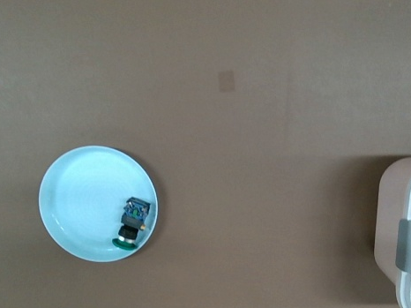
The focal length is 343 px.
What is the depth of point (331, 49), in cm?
50.5
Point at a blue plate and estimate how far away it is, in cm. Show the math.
Pixel: (74, 193)
Endpoints: (39, 203), (157, 203)
Size in pixels = 157 - 39 = 118 px
Physical size ≈ 18.4 cm
Depth = focal length · physical size / size in pixels = 343 · 18.4 / 118 = 53.5 cm
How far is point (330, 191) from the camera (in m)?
0.548
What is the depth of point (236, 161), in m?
0.538
